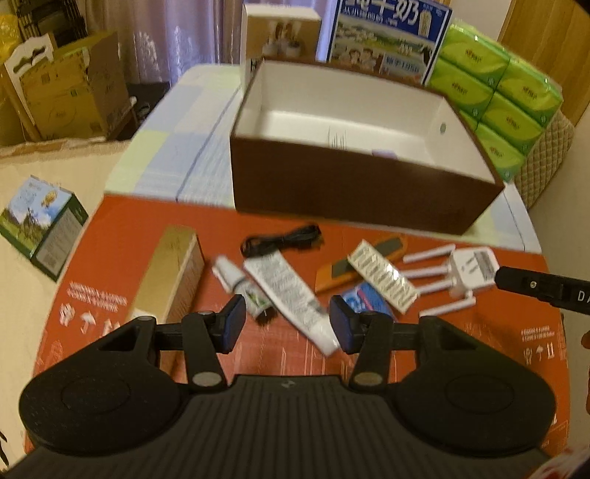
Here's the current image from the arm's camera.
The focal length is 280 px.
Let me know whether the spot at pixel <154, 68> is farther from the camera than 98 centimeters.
yes

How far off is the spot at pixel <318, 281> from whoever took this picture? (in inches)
11.6 inches

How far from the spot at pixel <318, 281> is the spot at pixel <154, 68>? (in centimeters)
167.6 centimeters

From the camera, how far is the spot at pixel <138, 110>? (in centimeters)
117.4 centimeters

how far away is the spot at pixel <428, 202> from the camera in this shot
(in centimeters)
30.6 centimeters

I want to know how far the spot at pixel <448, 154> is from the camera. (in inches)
15.9 inches

